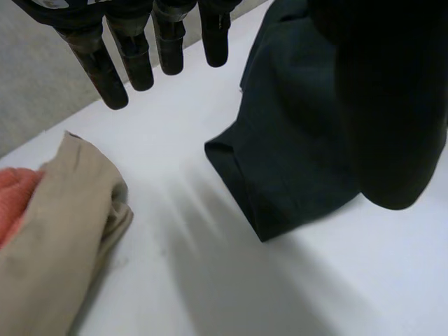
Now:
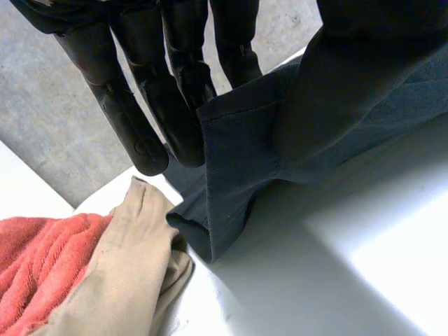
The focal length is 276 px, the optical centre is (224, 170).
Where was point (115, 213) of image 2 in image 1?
[48, 168]
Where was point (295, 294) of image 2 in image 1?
[218, 232]
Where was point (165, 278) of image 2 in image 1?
[106, 225]
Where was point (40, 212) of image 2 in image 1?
out of view
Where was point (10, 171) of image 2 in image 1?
out of view
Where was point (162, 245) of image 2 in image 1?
[101, 197]
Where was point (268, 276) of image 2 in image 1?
[197, 220]
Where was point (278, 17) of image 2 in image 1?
out of view
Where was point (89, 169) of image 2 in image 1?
[8, 122]
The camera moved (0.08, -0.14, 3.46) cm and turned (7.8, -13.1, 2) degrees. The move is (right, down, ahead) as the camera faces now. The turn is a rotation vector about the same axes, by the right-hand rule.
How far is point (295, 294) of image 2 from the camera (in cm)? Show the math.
Match in image 1: (218, 232)
Lens distortion: small
Without the rotation = (218, 232) rotated by (-7.8, 13.1, -2) degrees = (286, 274)
Parallax in y = 274 - 294 = -20 px
Pixels from centre = 274 - 170 = 104 px
Depth = (focal length * move down - pixels from centre * move ahead) / parallax = (276 * (-0.14) - 104 * 3.46) / (-20) = (-38.64 - 359.84) / (-20) = -398.48 / (-20) = 19.9 cm
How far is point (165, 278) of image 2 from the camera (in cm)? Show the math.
Match in image 1: (106, 225)
Lens distortion: small
Without the rotation = (106, 225) rotated by (-7.8, 13.1, -2) degrees = (175, 263)
Parallax in y = 263 - 278 = -15 px
Pixels from centre = 263 - 170 = 93 px
Depth = (focal length * move down - pixels from centre * move ahead) / parallax = (276 * (-0.14) - 93 * 3.46) / (-15) = (-38.64 - 321.78) / (-15) = -360.42 / (-15) = 24.0 cm
